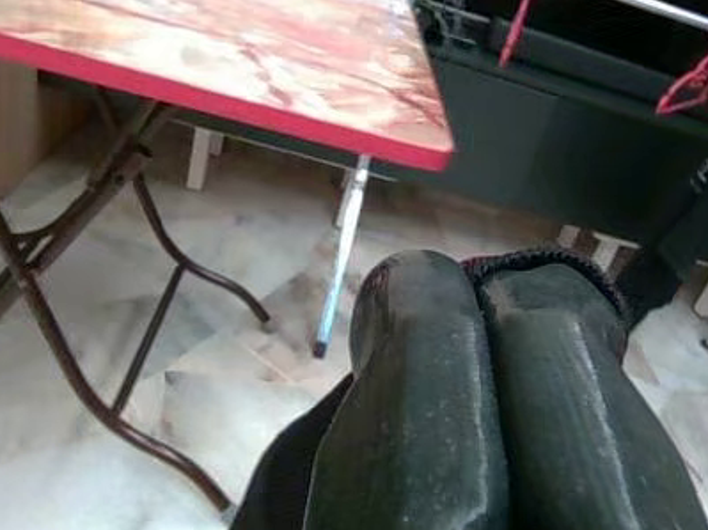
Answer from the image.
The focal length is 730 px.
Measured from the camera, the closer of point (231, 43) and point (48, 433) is point (231, 43).
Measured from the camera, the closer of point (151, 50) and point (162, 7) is point (151, 50).
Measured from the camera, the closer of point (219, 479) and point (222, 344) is point (219, 479).
